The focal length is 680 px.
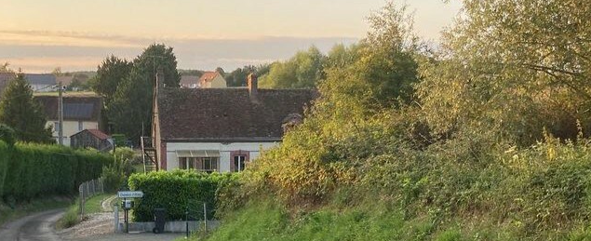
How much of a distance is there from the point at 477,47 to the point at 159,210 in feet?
58.2

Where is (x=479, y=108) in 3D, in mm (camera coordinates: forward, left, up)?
(15745, -4097, 268)

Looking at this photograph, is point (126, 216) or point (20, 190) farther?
point (20, 190)

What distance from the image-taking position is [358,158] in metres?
17.4

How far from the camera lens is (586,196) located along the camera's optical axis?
9.99m

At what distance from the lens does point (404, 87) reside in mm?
25884

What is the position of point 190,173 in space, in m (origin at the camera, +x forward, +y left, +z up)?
(31.75, 4.95, -2.50)

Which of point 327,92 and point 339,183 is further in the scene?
point 327,92

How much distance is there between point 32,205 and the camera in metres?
43.8

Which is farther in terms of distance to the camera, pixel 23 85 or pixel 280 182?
pixel 23 85

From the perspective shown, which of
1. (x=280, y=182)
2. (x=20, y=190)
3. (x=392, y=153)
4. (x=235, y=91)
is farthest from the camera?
(x=235, y=91)

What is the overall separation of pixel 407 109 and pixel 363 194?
5.05 meters

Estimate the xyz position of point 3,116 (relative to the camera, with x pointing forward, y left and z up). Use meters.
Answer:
(58.79, 26.06, 0.34)

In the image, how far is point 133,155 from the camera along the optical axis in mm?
64719

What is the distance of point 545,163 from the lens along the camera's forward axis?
36.8ft

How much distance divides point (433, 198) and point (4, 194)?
31.5 meters

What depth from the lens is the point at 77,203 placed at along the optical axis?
4230 cm

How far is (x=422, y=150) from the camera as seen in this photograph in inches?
654

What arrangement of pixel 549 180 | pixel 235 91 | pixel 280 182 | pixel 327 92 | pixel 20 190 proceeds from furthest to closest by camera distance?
pixel 235 91 > pixel 20 190 > pixel 327 92 > pixel 280 182 > pixel 549 180

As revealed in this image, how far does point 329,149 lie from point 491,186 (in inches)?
280

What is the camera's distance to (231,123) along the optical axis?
160ft

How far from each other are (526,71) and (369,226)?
463 cm

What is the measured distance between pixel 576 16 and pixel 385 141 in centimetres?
541
